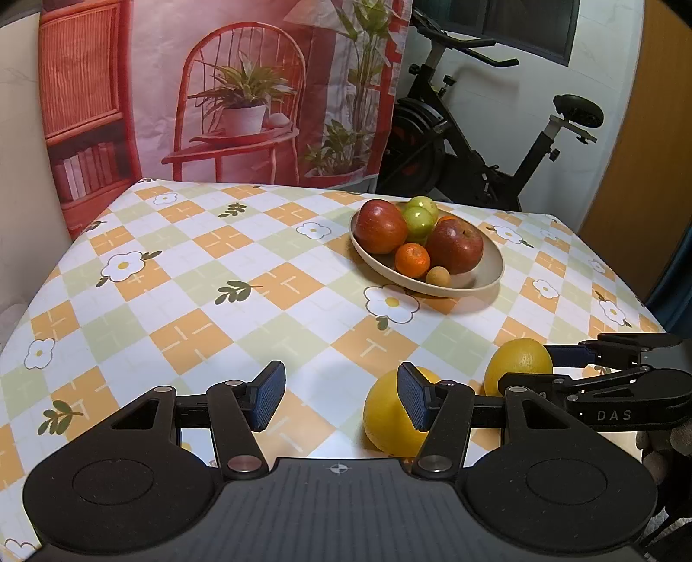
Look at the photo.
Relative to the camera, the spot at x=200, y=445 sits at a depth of 182 millimeters.
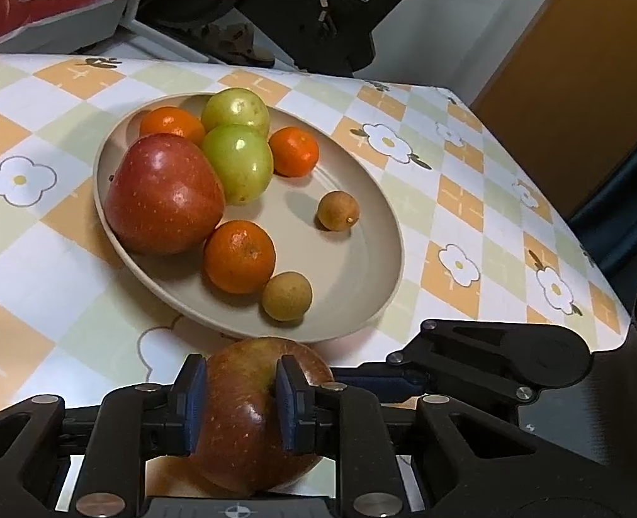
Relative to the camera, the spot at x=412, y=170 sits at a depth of 430 millimeters.
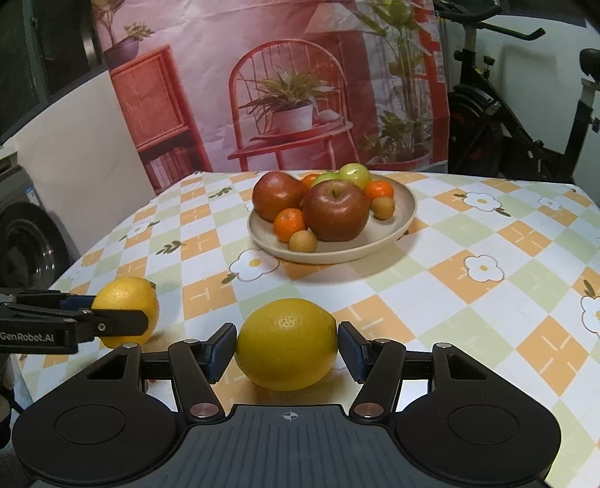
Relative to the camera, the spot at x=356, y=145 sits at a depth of 965 millimeters.
